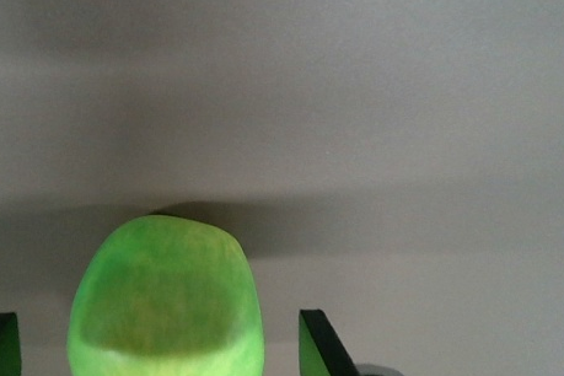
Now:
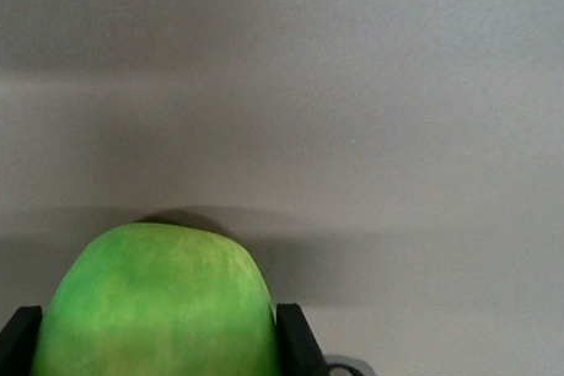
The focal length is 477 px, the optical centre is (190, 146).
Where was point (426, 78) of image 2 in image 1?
[382, 104]
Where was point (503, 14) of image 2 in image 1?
[436, 57]
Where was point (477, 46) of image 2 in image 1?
[418, 80]
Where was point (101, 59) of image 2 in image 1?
[135, 96]
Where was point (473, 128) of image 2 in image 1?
[420, 141]
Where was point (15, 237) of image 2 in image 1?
[66, 234]
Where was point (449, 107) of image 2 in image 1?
[400, 126]
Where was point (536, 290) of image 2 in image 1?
[477, 265]
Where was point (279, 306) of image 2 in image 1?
on the gripper
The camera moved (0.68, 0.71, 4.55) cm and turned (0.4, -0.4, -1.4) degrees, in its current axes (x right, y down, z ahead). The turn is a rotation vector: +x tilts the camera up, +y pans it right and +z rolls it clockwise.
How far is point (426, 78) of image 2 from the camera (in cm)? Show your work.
Match in image 1: (382, 104)
Lens distortion: small
Without the rotation = (382, 104) rotated by (-0.4, 0.4, 1.4) degrees = (387, 112)
Parallax in x = 387 - 426 = -39 px
Pixels from centre = 387 - 190 = 197 px
Depth = (focal length · move right - pixels from centre · move ahead) / parallax = (477 · 0.68 - 197 · 4.55) / (-39) = (324.36 - 896.35) / (-39) = -571.99 / (-39) = 14.7 cm
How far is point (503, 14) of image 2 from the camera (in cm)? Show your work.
Match in image 1: (436, 57)
Lens distortion: small
Without the rotation = (436, 57) rotated by (-0.4, 0.4, 1.4) degrees = (442, 66)
Parallax in x = 442 - 503 = -61 px
Pixels from centre = 442 - 190 = 252 px
Depth = (focal length · move right - pixels from centre · move ahead) / parallax = (477 · 0.68 - 252 · 4.55) / (-61) = (324.36 - 1146.6) / (-61) = -822.24 / (-61) = 13.5 cm
